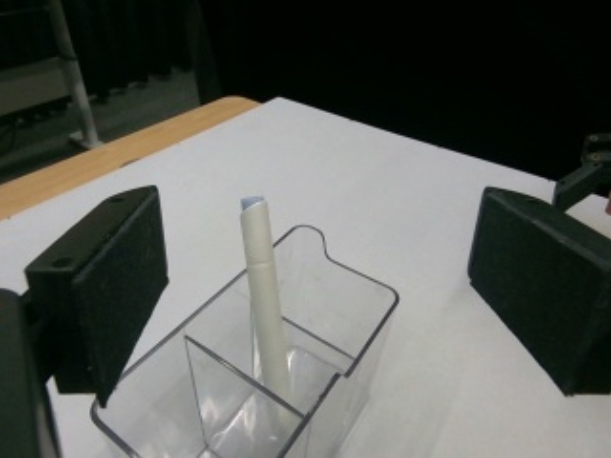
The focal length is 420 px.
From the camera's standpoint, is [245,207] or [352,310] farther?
[352,310]

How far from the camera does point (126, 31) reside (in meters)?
2.249

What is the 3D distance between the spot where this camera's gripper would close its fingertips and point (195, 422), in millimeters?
126

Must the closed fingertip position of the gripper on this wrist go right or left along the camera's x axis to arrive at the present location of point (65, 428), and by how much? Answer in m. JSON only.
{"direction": "left", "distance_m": 0.141}

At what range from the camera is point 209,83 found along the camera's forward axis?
4.832ft

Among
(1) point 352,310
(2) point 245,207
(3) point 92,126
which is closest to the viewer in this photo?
(2) point 245,207

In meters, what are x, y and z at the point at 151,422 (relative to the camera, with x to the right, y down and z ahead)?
(-0.060, 0.076, 0.158)

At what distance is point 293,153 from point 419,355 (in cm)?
29.9

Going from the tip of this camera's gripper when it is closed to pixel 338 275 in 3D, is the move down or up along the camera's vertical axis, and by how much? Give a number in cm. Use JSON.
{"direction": "down", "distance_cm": 2.2}

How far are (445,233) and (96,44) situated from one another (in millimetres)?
2341

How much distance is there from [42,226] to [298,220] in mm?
234

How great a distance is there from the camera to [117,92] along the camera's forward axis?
237.1 centimetres

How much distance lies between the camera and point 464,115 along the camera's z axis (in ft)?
2.595

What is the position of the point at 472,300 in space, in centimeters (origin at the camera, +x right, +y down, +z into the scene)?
(12.8, 5.5, 32.4)

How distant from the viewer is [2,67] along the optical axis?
5.736ft

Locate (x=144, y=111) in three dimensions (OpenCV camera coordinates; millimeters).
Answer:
(-865, -629, 2182)

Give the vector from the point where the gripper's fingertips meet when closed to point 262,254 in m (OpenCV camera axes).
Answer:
(-0.024, 0.009, 0.065)

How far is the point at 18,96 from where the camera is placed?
5.004ft

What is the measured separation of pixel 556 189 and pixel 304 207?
0.215 metres

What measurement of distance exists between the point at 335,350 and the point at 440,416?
7.9 centimetres

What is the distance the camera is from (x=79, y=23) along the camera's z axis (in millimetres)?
2019

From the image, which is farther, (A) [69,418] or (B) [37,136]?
(B) [37,136]

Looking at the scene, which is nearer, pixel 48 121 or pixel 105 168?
pixel 105 168

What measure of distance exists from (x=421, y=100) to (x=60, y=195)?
0.687 m

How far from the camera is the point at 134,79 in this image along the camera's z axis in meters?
2.395

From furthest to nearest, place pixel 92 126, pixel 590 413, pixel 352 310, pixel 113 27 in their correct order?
pixel 113 27 → pixel 92 126 → pixel 590 413 → pixel 352 310

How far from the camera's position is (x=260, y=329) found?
7.37 inches
